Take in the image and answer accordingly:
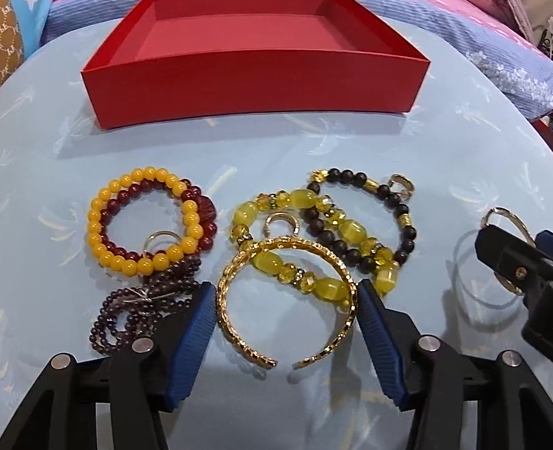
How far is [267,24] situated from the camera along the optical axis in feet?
0.974

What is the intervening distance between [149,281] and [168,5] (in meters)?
0.353

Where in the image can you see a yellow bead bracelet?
(129,228)

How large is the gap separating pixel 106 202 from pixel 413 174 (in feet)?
0.611

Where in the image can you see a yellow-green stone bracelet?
[327, 223]

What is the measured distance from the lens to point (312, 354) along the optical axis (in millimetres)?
118

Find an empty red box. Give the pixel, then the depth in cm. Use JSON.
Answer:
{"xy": [255, 87], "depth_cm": 18.0}

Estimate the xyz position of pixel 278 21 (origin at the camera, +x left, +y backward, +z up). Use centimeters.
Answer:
(-0.1, -30.5, 24.8)

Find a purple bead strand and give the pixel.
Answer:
(138, 306)

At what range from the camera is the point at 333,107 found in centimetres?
20.2

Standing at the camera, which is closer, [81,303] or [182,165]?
[81,303]

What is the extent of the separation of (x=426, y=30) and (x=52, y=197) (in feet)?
1.830

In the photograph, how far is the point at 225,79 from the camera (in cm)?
17.0

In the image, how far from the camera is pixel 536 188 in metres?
0.189

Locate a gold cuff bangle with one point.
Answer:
[232,333]

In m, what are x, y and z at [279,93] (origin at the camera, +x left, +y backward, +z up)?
(-0.002, -0.187, 0.088)

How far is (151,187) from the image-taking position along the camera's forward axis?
0.155 meters

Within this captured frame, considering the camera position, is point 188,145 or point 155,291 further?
point 188,145

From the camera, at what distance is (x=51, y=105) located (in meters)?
0.197

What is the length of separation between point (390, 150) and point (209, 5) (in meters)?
0.303

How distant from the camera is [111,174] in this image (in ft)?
0.527

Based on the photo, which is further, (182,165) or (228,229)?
(182,165)

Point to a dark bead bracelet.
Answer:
(361, 204)
